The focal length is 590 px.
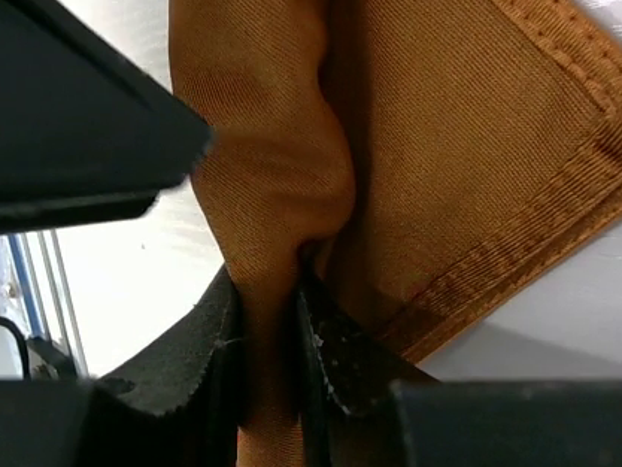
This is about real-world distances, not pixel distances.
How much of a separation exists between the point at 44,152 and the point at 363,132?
67mm

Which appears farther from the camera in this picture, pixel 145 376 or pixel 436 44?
pixel 436 44

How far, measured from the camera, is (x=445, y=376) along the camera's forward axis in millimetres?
131

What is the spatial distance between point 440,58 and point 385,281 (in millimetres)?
50

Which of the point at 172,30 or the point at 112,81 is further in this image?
the point at 172,30

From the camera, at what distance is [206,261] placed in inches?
7.48

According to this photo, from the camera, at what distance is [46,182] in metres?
0.082

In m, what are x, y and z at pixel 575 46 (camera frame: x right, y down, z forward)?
(0.041, -0.029, 0.090)

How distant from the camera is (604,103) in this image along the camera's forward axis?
89 mm

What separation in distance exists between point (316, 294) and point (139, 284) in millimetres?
128

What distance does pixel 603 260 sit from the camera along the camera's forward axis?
0.099 meters

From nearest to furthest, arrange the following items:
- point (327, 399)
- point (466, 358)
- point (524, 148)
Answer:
point (327, 399), point (524, 148), point (466, 358)

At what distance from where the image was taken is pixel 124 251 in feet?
0.765

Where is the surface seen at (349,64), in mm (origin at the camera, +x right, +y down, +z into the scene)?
(8, -36, 123)

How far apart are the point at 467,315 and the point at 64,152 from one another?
0.265 feet

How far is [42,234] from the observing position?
29.9 centimetres

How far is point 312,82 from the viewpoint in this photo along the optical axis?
0.115m

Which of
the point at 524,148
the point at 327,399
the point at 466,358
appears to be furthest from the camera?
the point at 466,358

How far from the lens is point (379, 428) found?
0.141 ft

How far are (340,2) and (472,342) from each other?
0.248 ft

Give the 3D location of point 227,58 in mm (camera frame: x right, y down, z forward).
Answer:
(-16, -34, 112)
